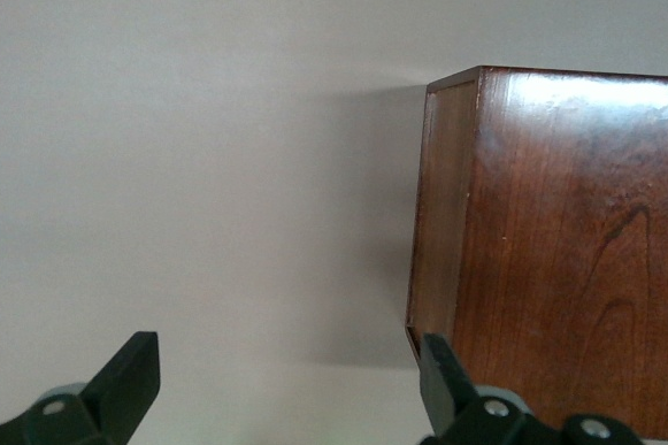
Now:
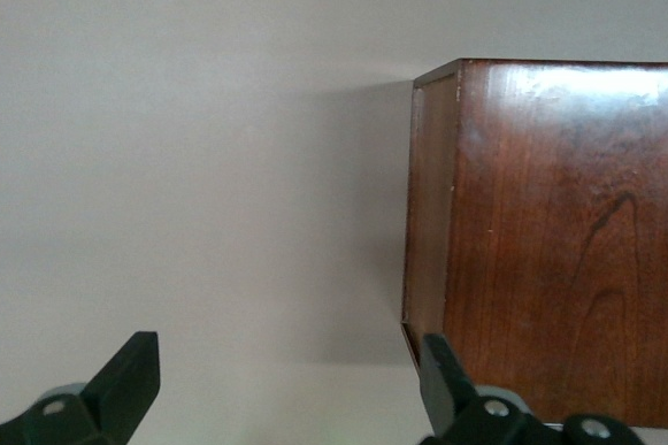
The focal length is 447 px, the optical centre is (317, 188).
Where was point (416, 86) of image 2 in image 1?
[430, 91]
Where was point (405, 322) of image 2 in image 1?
[410, 325]
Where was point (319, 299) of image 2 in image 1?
[324, 300]
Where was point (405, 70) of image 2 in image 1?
[419, 75]
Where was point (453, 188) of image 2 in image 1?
[469, 194]
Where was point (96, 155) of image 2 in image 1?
[106, 149]
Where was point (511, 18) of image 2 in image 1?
[525, 27]
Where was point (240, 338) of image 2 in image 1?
[244, 337]
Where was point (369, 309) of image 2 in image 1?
[374, 312]
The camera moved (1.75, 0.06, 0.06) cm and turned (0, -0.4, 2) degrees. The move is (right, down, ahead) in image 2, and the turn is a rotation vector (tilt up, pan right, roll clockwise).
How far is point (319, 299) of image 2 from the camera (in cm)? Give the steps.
In image 1: (324, 300)
Lens distortion: small
Corrected for the turn = (324, 300) rotated by (0, 0.4, -2) degrees = (331, 300)
Shift in x = 331 - 319 = 12 px
Pixels from centre = 331 - 317 = 14 px
Depth = (focal length * move right - pixels from centre * move ahead) / shift = (447 * 1.75 - 14 * 0.06) / 12 = (782.25 - 0.84) / 12 = 781.41 / 12 = 65.1 cm
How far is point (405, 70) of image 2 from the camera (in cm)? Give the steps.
In image 1: (419, 75)
Lens distortion: small
Corrected for the turn = (419, 75) rotated by (0, 0.4, -2) degrees = (418, 71)
Shift in x = 418 - 405 = 13 px
Pixels from centre = 418 - 317 = 101 px
Depth = (focal length * move right - pixels from centre * move ahead) / shift = (447 * 1.75 - 101 * 0.06) / 13 = (782.25 - 6.06) / 13 = 776.19 / 13 = 59.7 cm
